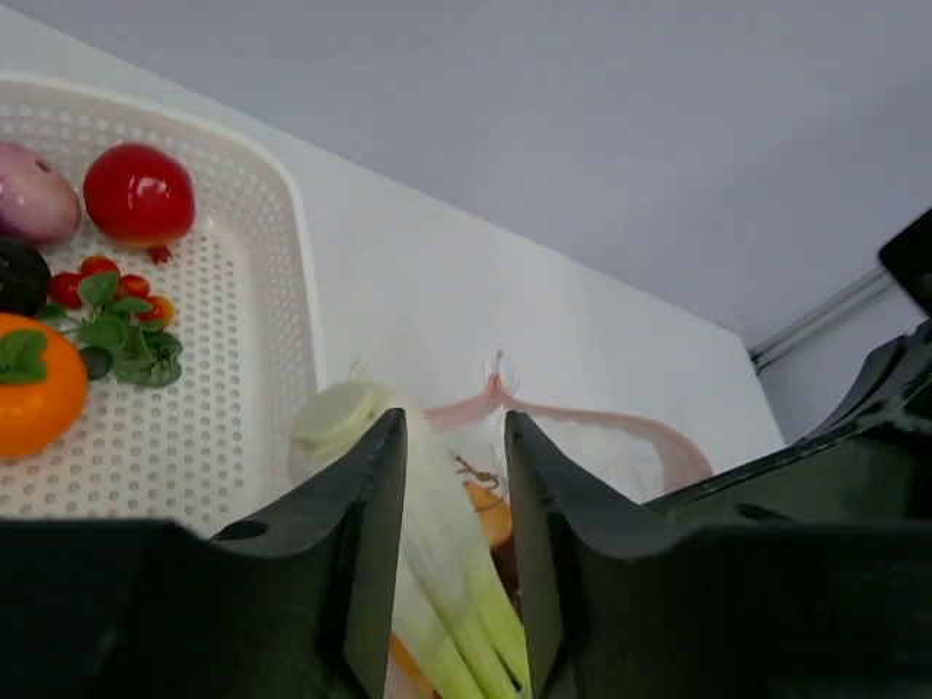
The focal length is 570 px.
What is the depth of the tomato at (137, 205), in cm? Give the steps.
Actual size ≈ 7.5 cm
Endpoints: (132, 245), (147, 145)
Size in the image = √((147 − 132)² + (245 − 145)²) = 101 px
Depth = focal length × actual size / size in the image = 570 × 7.5 / 101 = 42.3 cm
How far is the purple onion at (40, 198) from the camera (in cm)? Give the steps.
Actual size ≈ 6.2 cm
Endpoints: (40, 156), (40, 246)
Size in the image = 246 − 156 = 90 px
Depth = focal length × actual size / size in the image = 570 × 6.2 / 90 = 39.3 cm
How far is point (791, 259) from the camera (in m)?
0.820
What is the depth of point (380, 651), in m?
0.103
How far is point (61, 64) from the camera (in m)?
0.526
